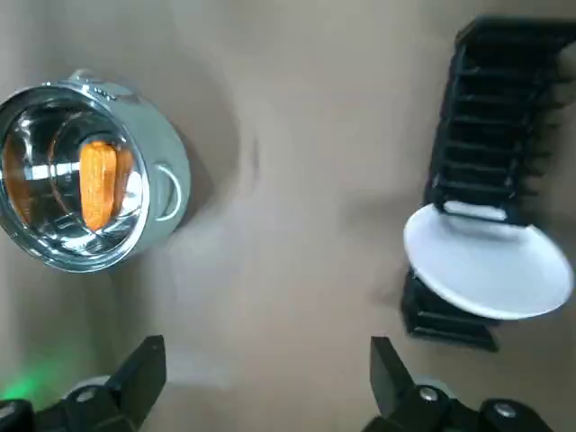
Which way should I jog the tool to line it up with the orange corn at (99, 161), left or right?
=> Should be left.
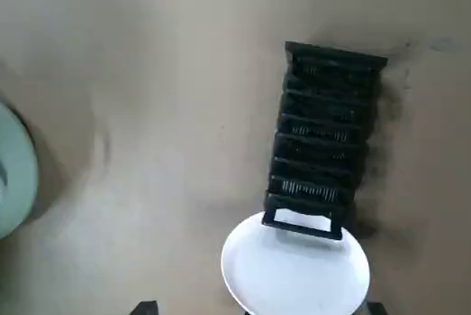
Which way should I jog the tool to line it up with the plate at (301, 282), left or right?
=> Should be right.
